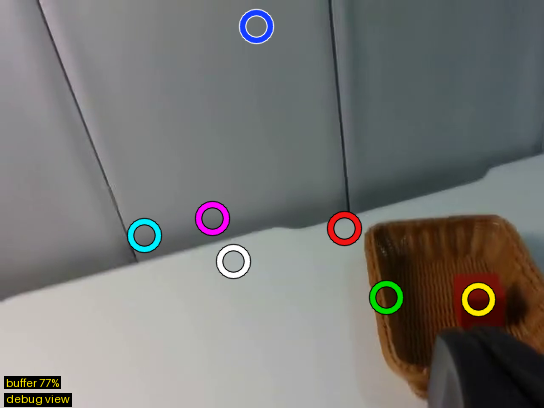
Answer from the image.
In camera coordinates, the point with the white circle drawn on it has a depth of 83.4 cm.
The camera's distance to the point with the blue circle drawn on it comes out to 78.1 cm.
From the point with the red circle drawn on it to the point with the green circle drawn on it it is 25.0 cm.
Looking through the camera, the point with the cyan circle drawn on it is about 91.9 cm away.
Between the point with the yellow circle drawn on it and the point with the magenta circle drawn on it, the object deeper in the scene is the point with the magenta circle drawn on it.
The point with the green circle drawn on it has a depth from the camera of 62.4 cm.
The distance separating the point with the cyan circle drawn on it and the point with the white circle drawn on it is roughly 18.7 cm.
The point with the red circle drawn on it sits 86.1 cm from the camera.
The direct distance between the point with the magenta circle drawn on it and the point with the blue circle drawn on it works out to 33.4 cm.
